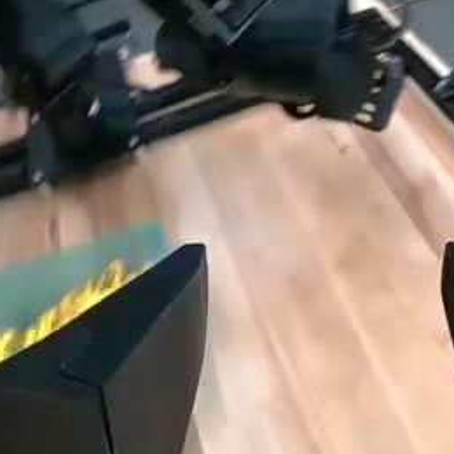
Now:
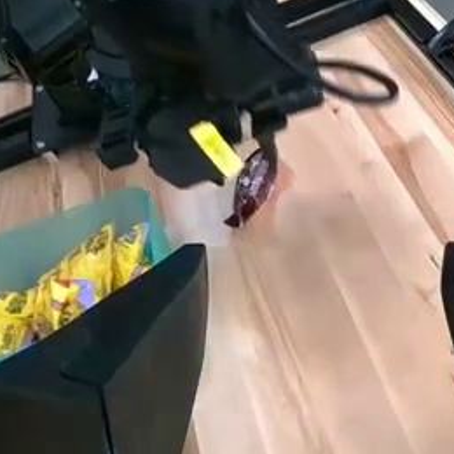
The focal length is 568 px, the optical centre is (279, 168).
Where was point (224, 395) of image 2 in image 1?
[240, 443]
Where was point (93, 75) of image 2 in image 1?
[95, 105]
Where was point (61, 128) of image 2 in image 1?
[59, 159]
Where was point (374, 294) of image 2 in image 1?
[392, 337]
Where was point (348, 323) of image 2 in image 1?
[367, 367]
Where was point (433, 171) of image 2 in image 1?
[444, 214]
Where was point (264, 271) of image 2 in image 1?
[277, 312]
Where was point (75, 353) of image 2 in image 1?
on the gripper
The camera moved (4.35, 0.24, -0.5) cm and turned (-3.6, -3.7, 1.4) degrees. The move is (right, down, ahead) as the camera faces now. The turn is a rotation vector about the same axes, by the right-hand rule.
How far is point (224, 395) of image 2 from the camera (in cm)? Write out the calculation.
Same point in image 1: (240, 443)
Lens distortion: small
Without the rotation = (240, 443) rotated by (3.6, 3.7, -1.4) degrees = (283, 400)
Parallax in x = 283 − 224 = 59 px
Pixels from centre = 283 − 279 = 4 px
Depth = (focal length × move right − pixels from centre × move ahead) / parallax = (568 × 4.35 − 4 × (-0.5)) / 59 = (2470.8 − (-2)) / 59 = 2472.8 / 59 = 41.9 cm
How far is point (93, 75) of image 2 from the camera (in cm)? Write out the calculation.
Same point in image 1: (95, 105)
Lens distortion: small
Without the rotation = (95, 105) rotated by (3.6, 3.7, -1.4) degrees = (131, 74)
Parallax in x = 131 − 93 = 38 px
Pixels from centre = 131 − 279 = -148 px
Depth = (focal length × move right − pixels from centre × move ahead) / parallax = (568 × 4.35 − (-148) × (-0.5)) / 38 = (2470.8 − 74) / 38 = 2396.8 / 38 = 63.1 cm
